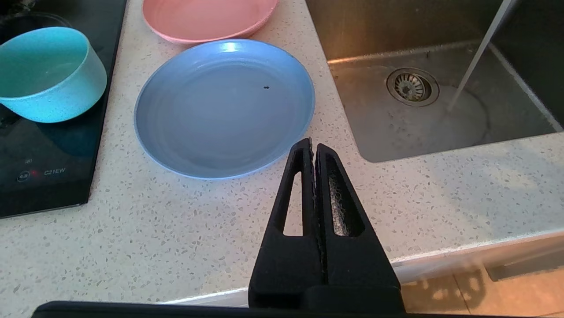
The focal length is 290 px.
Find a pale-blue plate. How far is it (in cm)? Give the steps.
Location: (224, 108)
Edges: (134, 121), (314, 98)
Apparent size = √((314 - 134)² + (121 - 98)²) = 181 px
Physical size ≈ 19.9 cm
Distance = focal length · physical size / apparent size = 290 · 19.9 / 181 = 31.9 cm
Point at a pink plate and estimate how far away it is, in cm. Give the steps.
Location: (207, 17)
Edges: (145, 22), (266, 22)
Apparent size = 266 - 145 = 121 px
Physical size ≈ 16.7 cm
Distance = focal length · physical size / apparent size = 290 · 16.7 / 121 = 40.0 cm
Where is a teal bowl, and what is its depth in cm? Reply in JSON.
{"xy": [49, 73], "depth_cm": 36.0}
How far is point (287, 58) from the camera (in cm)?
35.0
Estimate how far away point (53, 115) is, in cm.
30.8
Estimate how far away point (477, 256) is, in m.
0.286
